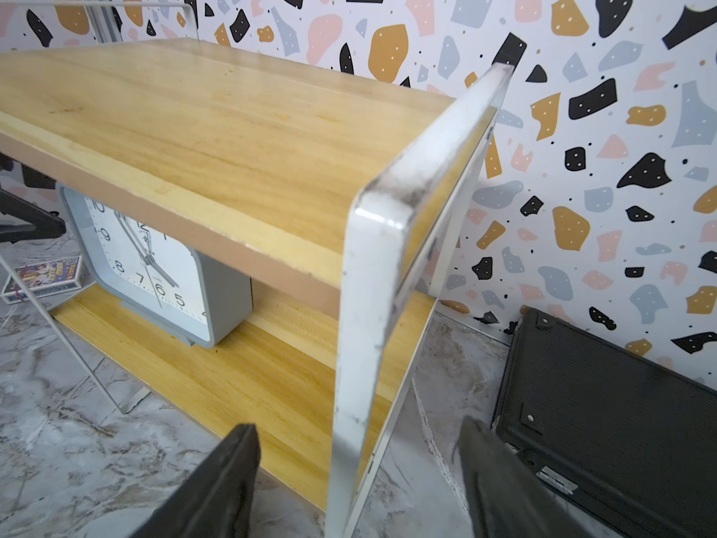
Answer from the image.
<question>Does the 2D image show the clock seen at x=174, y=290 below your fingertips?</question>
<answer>No.</answer>
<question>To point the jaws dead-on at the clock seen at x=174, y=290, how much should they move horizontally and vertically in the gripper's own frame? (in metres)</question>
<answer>0.150 metres left / 0.042 metres down.</answer>
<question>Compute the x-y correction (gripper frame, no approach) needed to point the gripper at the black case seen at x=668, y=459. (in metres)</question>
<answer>0.322 metres right / 0.231 metres down.</answer>
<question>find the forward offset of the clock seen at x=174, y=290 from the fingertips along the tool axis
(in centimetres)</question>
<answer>14.7 centimetres.</answer>
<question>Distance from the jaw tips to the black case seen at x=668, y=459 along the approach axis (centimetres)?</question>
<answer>14.3 centimetres.</answer>
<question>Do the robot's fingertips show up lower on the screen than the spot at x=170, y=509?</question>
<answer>No.</answer>
